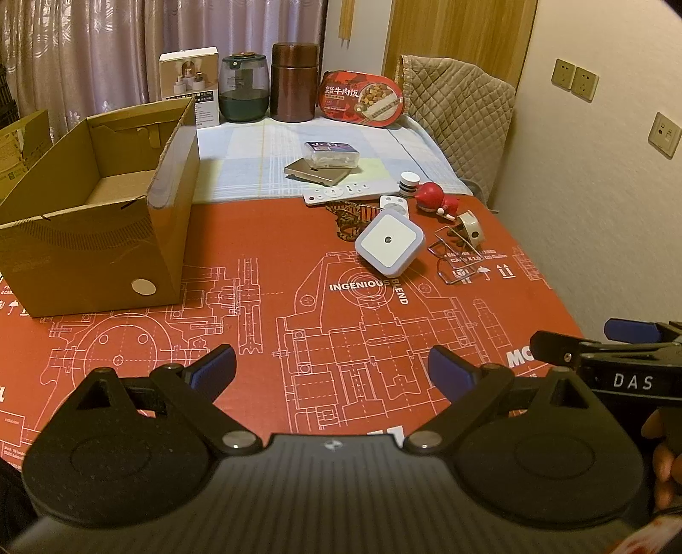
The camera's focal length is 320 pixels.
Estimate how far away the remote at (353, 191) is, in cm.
48.2
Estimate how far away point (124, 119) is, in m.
0.408
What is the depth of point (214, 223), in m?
0.401
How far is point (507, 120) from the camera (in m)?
0.828
